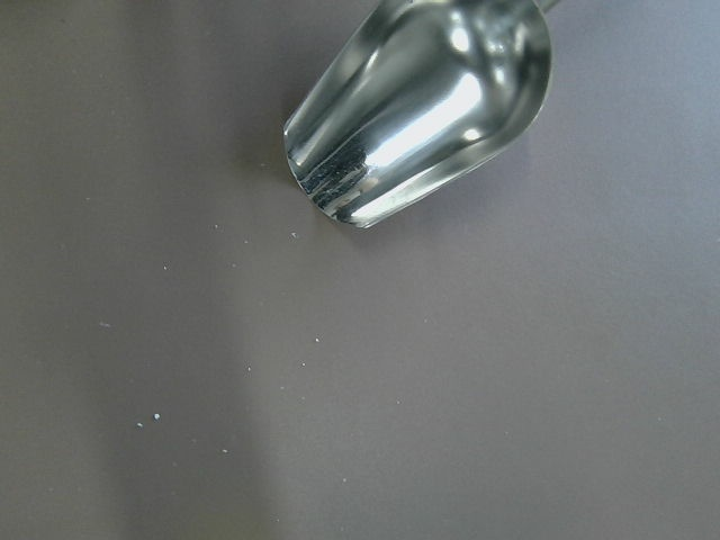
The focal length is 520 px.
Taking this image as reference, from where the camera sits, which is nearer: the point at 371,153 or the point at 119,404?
the point at 371,153

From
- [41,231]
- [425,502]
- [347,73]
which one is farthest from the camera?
[425,502]

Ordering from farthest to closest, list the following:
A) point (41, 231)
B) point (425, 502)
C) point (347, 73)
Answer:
1. point (425, 502)
2. point (41, 231)
3. point (347, 73)

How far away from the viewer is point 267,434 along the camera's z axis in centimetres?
30.8

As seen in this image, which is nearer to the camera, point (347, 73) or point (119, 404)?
point (347, 73)

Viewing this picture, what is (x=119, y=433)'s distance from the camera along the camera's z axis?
0.990 ft

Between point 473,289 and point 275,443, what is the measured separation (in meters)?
0.15

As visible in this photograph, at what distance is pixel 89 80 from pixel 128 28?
3.6 cm

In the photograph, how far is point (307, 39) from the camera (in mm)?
291

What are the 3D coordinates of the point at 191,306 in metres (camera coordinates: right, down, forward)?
(-0.097, 0.022, 0.299)

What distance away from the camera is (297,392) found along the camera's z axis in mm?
307

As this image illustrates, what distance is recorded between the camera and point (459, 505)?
0.32 m

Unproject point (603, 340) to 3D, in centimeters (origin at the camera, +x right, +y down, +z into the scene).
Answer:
(14.8, 4.4, 31.8)

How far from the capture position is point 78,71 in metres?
0.28

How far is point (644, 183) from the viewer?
0.31 metres

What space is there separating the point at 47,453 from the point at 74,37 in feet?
0.77

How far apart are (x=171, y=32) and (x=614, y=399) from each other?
1.109ft

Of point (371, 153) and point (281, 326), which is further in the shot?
point (281, 326)

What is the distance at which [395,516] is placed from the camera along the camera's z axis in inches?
12.51

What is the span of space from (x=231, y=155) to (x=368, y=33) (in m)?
0.10

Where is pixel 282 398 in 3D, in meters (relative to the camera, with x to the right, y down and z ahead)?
(-0.046, 0.077, 0.307)

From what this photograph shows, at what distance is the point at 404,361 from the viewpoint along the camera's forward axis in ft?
1.02

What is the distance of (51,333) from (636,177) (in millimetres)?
353
